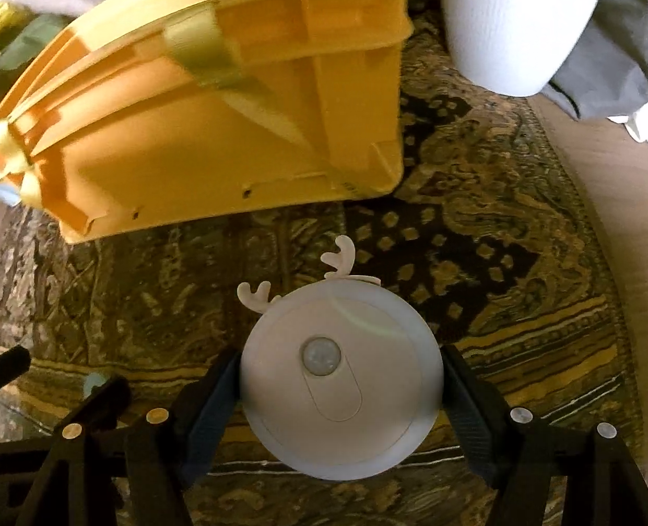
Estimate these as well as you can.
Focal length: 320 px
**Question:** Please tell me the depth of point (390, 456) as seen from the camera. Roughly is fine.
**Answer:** 9 centimetres.

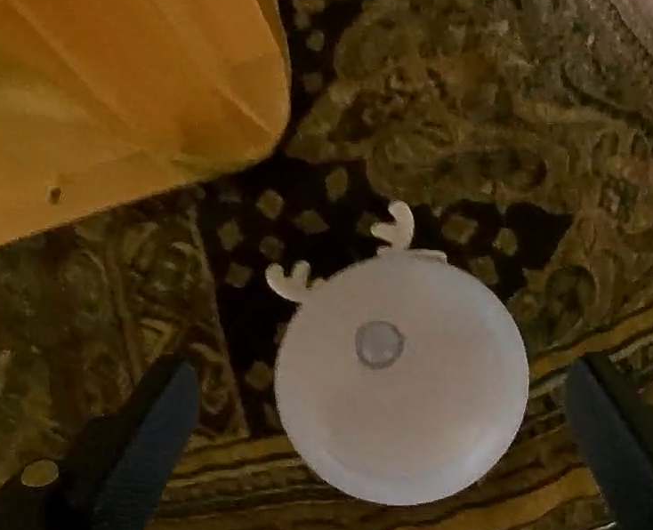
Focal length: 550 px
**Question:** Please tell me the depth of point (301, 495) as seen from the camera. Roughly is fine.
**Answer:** 16 centimetres.

